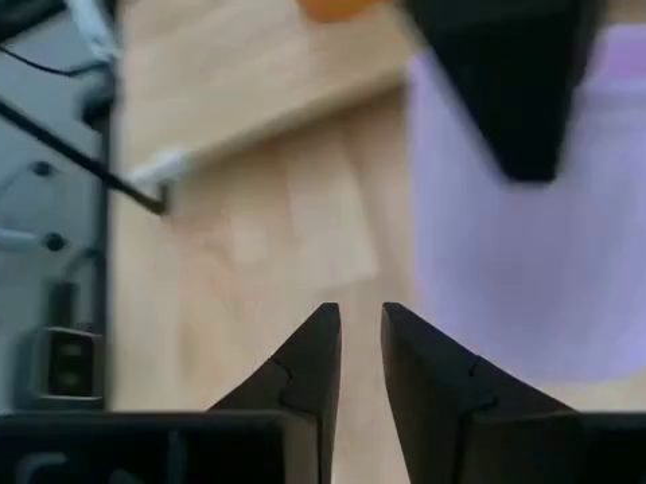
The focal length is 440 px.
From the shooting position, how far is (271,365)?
0.07 meters

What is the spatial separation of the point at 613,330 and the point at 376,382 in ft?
0.46

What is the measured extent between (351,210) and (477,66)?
0.661ft

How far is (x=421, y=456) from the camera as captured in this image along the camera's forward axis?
0.08m

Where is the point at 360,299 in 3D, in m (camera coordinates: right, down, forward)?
(0.022, 0.034, 0.255)

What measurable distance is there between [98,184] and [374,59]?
0.25 m

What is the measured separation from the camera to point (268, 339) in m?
0.27

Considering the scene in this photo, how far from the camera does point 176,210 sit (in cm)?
33.0

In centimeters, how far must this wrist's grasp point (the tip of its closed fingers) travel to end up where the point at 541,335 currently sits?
5.0

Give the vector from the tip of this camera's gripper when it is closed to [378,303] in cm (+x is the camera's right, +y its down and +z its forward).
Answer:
(2.1, 1.6, 14.2)

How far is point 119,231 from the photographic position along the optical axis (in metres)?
0.34

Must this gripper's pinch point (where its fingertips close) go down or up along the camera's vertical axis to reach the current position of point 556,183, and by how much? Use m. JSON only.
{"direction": "up", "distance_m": 0.032}

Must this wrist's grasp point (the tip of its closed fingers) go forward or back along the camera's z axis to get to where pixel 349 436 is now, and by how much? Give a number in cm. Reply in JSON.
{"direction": "forward", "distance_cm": 12.0}

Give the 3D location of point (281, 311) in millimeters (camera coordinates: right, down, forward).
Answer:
(-25, 43, 269)

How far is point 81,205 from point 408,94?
1.63 meters

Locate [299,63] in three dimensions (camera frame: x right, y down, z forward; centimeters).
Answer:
(-1.5, -11.6, 28.3)

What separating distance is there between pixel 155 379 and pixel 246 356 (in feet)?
0.22

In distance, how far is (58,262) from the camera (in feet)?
5.06

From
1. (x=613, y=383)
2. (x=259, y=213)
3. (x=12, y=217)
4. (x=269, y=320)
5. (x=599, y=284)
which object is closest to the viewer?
(x=599, y=284)

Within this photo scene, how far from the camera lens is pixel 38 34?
20.13 inches

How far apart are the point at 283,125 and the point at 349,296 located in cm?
11.5

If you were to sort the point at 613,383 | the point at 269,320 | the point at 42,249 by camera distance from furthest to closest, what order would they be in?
the point at 42,249, the point at 269,320, the point at 613,383

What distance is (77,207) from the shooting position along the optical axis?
5.296 feet

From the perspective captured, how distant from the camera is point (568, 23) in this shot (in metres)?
0.07

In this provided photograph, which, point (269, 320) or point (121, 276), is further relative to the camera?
point (121, 276)

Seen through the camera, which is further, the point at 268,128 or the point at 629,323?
the point at 268,128

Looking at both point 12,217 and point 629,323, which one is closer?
point 629,323
